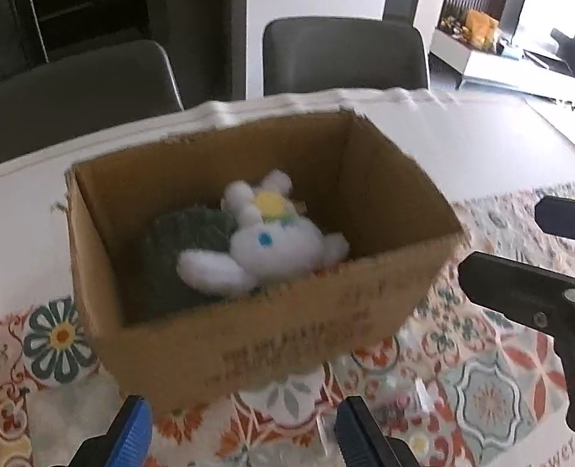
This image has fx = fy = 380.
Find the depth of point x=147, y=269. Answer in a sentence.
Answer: Its depth is about 293 mm.
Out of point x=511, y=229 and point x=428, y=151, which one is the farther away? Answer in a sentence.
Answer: Point x=428, y=151 is further.
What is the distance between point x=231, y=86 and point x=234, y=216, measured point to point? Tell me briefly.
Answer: Approximately 1336 mm.
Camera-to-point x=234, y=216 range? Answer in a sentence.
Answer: I'd estimate 288 mm.
